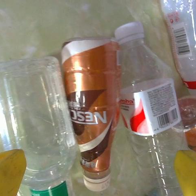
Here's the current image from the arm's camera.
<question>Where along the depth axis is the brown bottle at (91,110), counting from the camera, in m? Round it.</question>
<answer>Around 0.14 m.</answer>
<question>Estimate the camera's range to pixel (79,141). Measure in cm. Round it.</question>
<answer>I'd estimate 16 cm.</answer>
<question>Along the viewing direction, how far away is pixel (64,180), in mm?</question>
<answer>Close to 149 mm.</answer>
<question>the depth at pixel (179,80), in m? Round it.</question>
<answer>It's 0.26 m away.</answer>
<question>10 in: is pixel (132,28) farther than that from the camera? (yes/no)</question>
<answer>No</answer>
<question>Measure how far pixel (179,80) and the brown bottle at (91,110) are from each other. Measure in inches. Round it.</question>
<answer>My estimate is 7 in.</answer>
